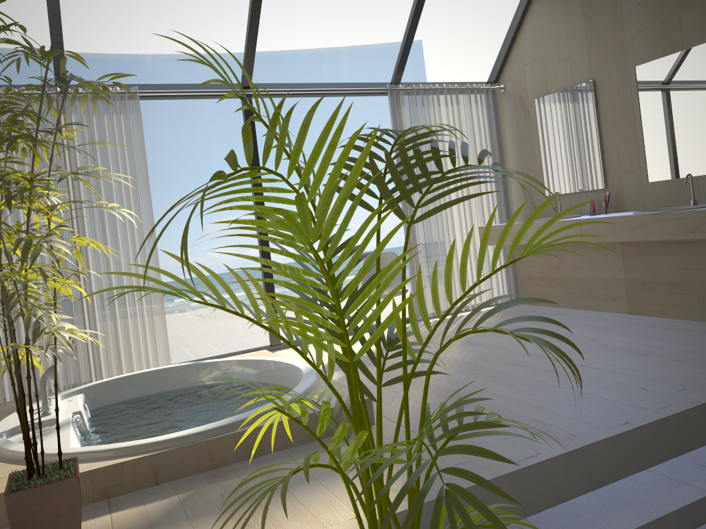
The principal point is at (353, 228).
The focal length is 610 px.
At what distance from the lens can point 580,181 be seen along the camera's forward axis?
5.07 metres

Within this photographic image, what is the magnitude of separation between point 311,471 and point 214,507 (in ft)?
1.30

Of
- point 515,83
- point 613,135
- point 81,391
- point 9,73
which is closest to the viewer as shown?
point 81,391

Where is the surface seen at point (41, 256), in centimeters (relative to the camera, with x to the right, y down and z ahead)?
(-209, 19, 409)

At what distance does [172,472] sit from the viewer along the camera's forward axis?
242 centimetres

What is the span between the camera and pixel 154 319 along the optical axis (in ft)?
14.3

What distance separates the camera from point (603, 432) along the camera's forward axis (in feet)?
7.84

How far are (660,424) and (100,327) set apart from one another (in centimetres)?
352

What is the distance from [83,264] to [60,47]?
243 cm

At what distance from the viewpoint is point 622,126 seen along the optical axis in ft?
15.3

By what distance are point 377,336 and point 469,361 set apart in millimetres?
2848

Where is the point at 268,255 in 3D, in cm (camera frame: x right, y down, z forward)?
(-68, 22, 490)

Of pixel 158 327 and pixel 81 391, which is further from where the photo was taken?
pixel 158 327

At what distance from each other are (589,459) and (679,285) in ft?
7.98

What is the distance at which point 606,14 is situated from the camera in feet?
15.4

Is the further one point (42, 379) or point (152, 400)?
point (152, 400)

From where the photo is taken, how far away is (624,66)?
4.60 metres

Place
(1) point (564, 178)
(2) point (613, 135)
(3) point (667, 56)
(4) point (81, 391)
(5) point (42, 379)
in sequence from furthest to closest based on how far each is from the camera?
(1) point (564, 178) > (2) point (613, 135) > (3) point (667, 56) > (4) point (81, 391) > (5) point (42, 379)

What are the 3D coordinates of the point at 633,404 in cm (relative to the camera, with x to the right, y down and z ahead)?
(123, 77, 267)

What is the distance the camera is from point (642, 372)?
10.3 feet

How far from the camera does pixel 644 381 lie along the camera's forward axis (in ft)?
9.73

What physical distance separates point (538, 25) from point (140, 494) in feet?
15.7

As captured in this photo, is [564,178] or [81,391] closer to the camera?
[81,391]
